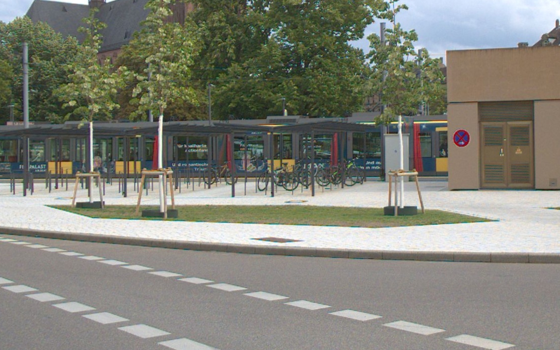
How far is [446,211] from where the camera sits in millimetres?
21256

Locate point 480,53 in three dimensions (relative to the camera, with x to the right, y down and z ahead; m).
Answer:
(6.75, -3.91, 26.98)

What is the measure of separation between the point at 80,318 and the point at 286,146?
35.5 metres

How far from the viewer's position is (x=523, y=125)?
2698 centimetres

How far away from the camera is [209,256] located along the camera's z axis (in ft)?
39.1

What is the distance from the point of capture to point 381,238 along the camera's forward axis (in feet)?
43.4

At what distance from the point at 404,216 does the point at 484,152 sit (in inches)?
338

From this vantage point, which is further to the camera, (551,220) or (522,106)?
(522,106)

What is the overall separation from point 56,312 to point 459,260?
579cm

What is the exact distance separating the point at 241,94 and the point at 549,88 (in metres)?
49.8

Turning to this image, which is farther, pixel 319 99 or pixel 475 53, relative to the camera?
pixel 319 99

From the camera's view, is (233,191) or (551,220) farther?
(233,191)

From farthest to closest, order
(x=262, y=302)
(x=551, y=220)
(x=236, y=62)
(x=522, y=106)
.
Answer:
(x=236, y=62) → (x=522, y=106) → (x=551, y=220) → (x=262, y=302)

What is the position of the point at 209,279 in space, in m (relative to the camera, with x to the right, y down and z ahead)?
(-0.80, 1.13, 9.43)

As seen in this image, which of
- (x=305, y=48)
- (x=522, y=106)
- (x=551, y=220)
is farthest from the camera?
(x=305, y=48)

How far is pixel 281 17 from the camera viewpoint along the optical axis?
7315 centimetres

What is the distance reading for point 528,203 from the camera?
74.1 feet

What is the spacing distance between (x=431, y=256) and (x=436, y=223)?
5.34 m

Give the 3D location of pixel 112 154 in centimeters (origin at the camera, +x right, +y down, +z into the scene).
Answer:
(-929, -110, 4575)

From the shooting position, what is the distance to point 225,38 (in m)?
78.8

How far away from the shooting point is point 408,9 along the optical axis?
68.3 ft

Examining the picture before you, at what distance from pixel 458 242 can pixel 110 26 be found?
681 inches

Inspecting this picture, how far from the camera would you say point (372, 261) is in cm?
1114
